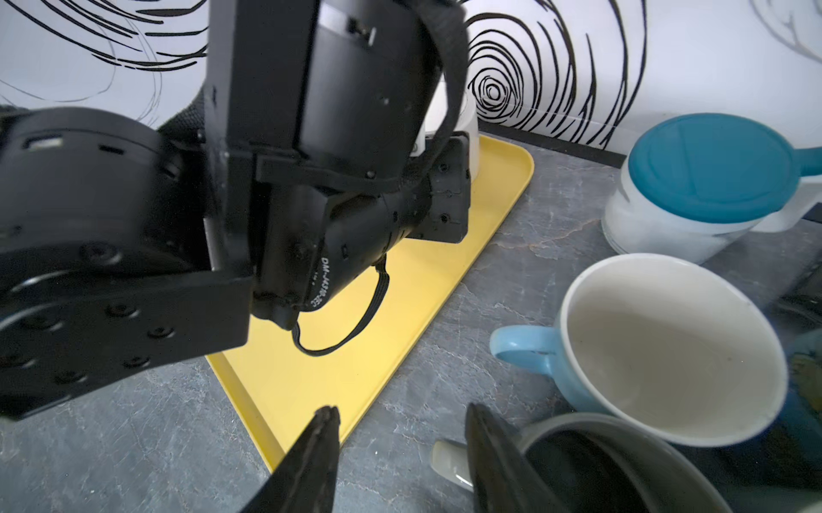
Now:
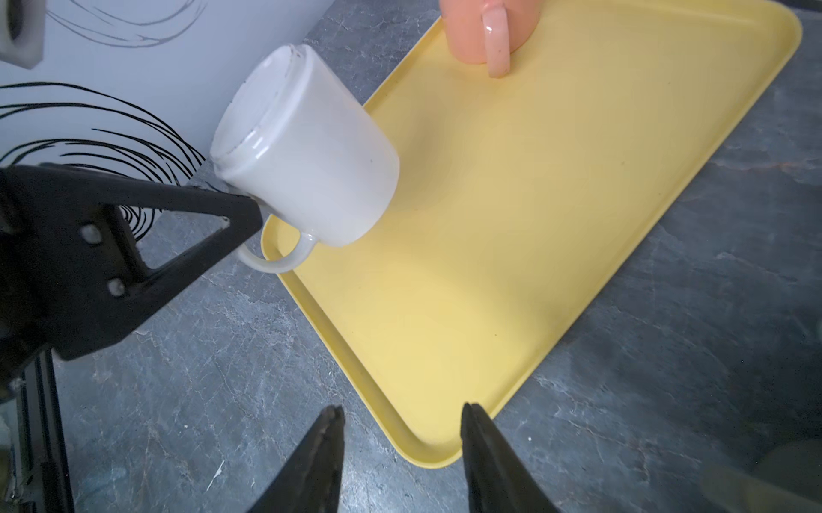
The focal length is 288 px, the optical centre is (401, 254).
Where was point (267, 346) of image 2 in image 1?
[181, 403]
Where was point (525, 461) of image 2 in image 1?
[372, 471]
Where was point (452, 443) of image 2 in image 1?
hidden
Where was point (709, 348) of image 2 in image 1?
[487, 369]
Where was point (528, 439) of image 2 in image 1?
[375, 453]
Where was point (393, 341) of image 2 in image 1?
[284, 387]
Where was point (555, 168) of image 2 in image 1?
[406, 247]
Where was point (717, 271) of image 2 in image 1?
[494, 315]
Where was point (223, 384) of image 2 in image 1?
[136, 444]
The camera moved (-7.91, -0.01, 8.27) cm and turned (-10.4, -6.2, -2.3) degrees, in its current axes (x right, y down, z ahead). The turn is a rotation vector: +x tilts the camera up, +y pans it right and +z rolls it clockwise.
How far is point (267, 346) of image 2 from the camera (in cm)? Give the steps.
In image 1: (181, 403)
Lens distortion: small, but non-square pixels can throw off triangulation
Depth by eye ≈ 27.2 cm
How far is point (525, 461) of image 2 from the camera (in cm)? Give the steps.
In image 1: (372, 471)
Lens distortion: small, but non-square pixels can throw off triangulation
Depth by eye ≈ 17.7 cm
